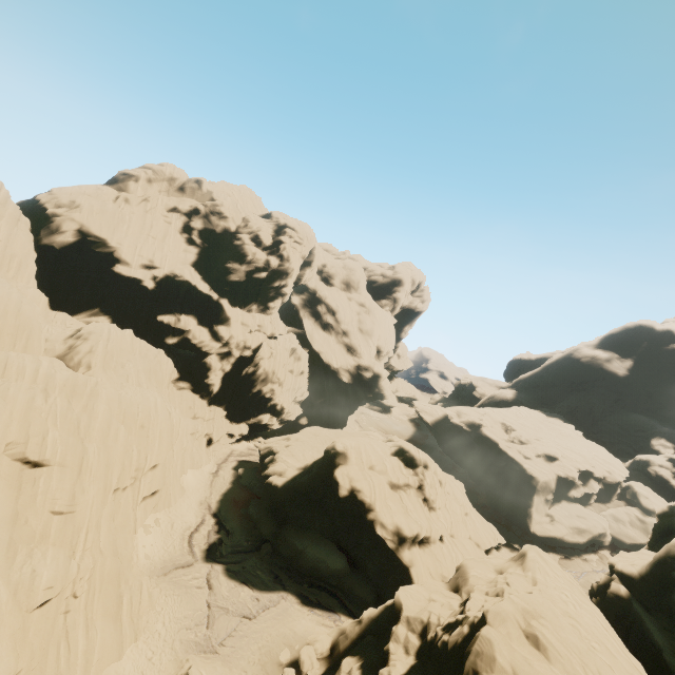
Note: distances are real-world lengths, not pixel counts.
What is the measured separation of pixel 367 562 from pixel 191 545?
15.8 metres

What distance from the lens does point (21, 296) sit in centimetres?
3092

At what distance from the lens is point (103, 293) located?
154 feet

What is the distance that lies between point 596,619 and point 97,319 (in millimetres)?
56530

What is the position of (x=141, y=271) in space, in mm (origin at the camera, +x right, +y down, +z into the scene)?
(-27789, -9363, 47938)

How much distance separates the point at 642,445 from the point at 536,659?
74622mm

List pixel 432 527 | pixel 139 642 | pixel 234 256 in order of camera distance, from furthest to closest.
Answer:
pixel 234 256 → pixel 432 527 → pixel 139 642

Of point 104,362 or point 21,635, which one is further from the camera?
point 104,362

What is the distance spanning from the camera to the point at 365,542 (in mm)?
31938

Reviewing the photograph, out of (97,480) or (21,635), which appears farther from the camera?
(97,480)

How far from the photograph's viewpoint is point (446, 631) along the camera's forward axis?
56.1 ft

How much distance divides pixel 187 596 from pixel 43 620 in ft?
35.0

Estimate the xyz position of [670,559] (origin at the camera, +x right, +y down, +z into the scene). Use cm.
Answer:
(2245, 1498, 2277)

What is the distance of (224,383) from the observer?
164 ft

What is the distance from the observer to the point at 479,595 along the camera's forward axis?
63.8ft

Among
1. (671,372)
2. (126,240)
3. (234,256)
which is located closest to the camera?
(126,240)

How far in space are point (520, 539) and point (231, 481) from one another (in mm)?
41760

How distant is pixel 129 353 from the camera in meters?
41.0

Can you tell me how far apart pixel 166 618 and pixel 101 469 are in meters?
10.9

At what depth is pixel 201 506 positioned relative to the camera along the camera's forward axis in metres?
35.8

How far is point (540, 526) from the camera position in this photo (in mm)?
48438

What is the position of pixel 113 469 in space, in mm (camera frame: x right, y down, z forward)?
(-16384, 9676, 24672)

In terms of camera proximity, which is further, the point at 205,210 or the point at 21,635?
the point at 205,210
